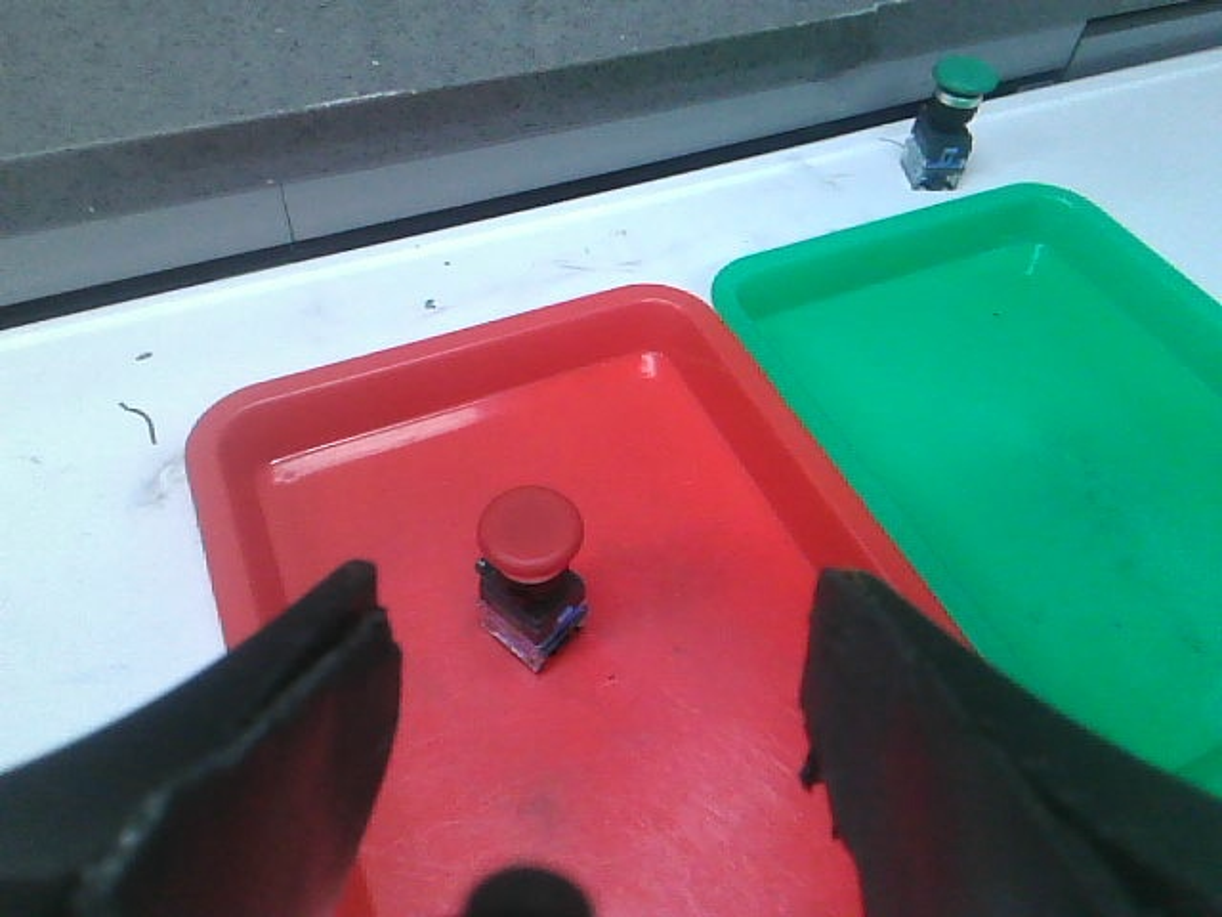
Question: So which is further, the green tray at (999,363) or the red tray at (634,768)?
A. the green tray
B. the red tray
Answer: A. the green tray

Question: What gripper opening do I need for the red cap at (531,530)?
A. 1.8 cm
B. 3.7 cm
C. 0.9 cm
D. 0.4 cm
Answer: B. 3.7 cm

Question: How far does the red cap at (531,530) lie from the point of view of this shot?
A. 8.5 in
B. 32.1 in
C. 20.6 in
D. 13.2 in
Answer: D. 13.2 in

